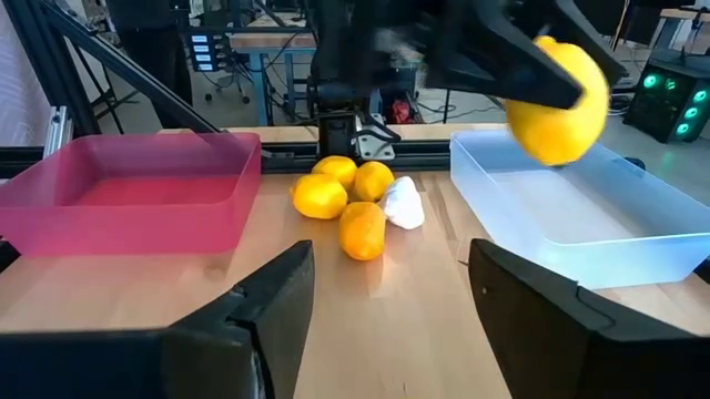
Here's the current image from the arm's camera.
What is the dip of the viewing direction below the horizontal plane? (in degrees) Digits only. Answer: 33
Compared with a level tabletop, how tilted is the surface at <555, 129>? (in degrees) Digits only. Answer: 88
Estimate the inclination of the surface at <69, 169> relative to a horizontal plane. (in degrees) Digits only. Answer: 85
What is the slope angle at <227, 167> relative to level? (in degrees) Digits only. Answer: 85
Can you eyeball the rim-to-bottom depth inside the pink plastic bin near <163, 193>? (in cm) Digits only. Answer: 6.5
